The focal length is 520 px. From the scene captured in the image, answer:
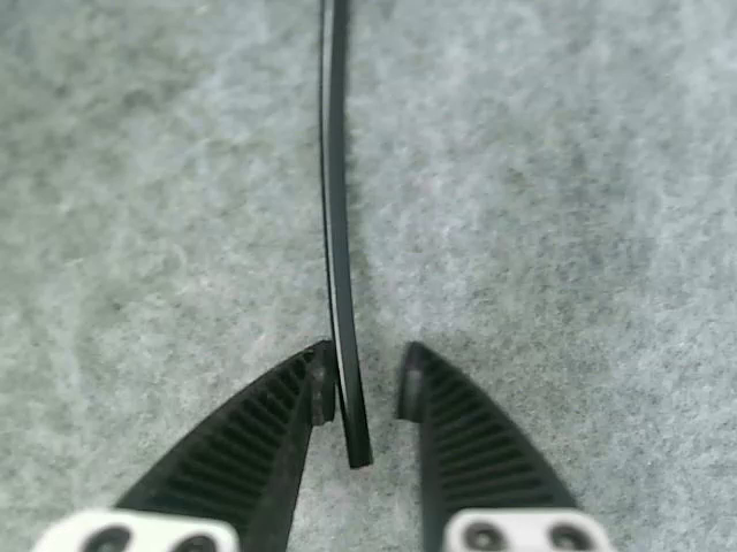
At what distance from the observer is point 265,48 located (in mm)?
128

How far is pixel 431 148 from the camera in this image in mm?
137

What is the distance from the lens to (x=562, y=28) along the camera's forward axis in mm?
138

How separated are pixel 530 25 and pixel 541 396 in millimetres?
105

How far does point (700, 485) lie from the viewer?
182 mm

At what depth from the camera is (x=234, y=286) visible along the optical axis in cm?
13.3

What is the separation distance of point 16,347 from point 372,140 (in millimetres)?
100

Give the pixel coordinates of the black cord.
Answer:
[336, 207]

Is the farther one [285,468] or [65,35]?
[65,35]

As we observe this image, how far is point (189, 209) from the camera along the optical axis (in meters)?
0.128

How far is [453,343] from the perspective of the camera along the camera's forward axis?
0.488 ft

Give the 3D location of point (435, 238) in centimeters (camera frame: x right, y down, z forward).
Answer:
(2.0, -0.9, 14.2)

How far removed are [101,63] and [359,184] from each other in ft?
0.215

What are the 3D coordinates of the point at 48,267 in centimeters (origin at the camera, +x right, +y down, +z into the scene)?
(-7.4, -0.1, 12.3)

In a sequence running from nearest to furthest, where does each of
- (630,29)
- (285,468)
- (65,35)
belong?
1. (285,468)
2. (65,35)
3. (630,29)

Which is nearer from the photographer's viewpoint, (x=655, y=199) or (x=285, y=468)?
(x=285, y=468)

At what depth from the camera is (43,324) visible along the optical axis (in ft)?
0.413

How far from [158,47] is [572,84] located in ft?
0.349
